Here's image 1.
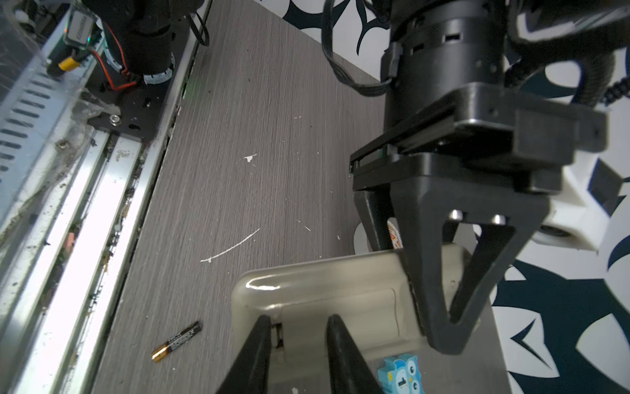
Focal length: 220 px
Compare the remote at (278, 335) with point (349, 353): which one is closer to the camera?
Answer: point (349, 353)
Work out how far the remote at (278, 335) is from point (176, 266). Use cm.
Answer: 18.7 centimeters
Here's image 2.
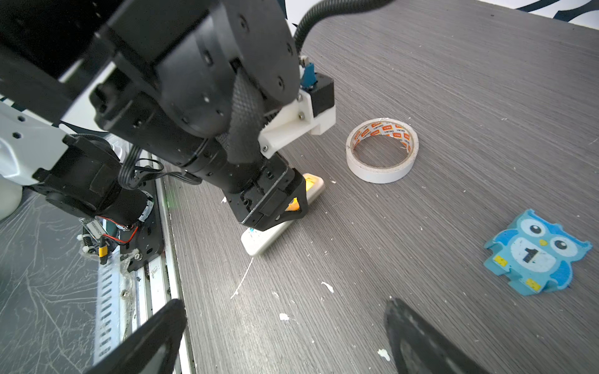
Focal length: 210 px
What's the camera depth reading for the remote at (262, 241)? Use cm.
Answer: 27.8 centimeters
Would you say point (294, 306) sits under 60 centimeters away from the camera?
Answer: yep
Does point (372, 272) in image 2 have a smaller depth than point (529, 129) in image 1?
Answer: nope
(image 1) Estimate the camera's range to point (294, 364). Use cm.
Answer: 9.7 centimeters
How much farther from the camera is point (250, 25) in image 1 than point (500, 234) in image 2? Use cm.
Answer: 19.4 centimeters
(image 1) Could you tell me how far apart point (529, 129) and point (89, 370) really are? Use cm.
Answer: 31.9 centimeters
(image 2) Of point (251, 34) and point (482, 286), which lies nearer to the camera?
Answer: point (251, 34)
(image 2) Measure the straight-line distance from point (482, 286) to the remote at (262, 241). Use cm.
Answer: 23.7 centimeters
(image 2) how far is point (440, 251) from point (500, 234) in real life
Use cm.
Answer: 5.4 centimeters
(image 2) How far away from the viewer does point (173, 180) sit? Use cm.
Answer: 40.8 centimeters
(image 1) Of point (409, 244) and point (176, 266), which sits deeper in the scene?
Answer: point (176, 266)
